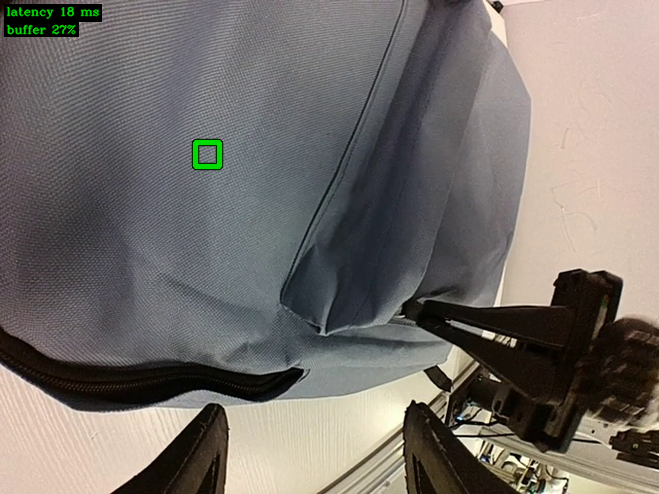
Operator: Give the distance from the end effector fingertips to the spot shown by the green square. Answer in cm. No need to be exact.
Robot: 10
